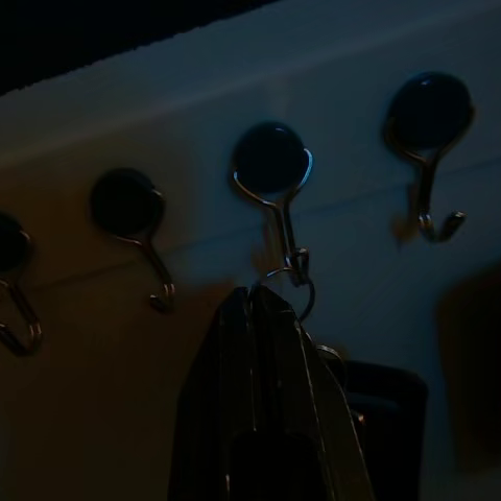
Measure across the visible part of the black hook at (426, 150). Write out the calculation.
Physical size ≈ 4.1 cm
Opposite edges: (420, 230), (433, 72)
Size in pixels = √((433 - 420)² + (230 - 72)²) = 159 px
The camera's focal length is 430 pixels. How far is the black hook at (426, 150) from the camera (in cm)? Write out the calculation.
Depth = focal length × physical size / size in pixels = 430 × 4.1 / 159 = 11.1 cm
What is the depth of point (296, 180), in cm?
11.0
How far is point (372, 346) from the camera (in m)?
0.137
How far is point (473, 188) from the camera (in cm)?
11.6
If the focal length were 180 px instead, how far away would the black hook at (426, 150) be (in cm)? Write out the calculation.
Depth = focal length × physical size / size in pixels = 180 × 4.1 / 159 = 4.6 cm
